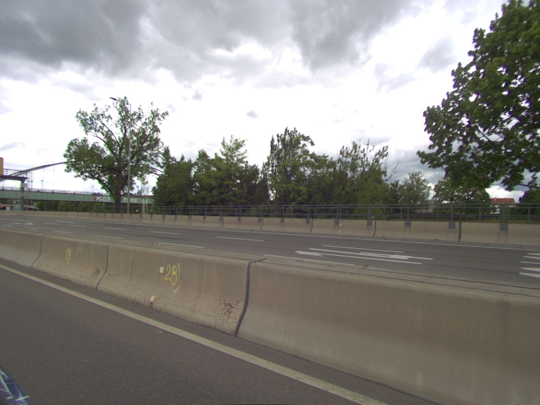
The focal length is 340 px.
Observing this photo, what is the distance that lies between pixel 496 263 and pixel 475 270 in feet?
4.47

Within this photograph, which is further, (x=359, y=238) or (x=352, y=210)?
(x=352, y=210)

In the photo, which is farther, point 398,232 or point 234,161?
point 234,161

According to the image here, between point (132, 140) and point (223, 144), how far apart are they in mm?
20972

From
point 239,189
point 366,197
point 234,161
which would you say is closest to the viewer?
point 366,197

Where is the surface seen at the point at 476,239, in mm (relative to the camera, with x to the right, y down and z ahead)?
(7980, 1395, 13252)

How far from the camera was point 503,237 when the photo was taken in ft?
41.9

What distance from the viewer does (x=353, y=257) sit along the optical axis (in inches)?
396

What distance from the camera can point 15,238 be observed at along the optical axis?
9545mm

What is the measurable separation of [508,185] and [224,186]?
21.3 m

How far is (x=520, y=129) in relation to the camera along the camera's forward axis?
780 inches

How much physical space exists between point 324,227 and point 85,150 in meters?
37.6

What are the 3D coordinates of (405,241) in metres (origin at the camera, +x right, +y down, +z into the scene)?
(5.68, 1.58, 14.30)

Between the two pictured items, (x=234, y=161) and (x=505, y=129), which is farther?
(x=234, y=161)

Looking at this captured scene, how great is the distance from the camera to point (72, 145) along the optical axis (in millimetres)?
46120

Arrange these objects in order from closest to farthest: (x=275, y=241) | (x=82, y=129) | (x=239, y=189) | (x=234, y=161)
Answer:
(x=275, y=241), (x=234, y=161), (x=239, y=189), (x=82, y=129)

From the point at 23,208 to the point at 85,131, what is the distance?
56.1 ft

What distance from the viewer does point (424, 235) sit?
1446 cm

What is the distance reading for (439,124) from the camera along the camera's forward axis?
1647cm

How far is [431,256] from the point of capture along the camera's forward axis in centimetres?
1001

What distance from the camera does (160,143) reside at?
4845 centimetres

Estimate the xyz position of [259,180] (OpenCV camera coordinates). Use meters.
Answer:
(-1.08, -2.10, 32.16)

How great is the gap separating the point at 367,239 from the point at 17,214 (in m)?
54.8
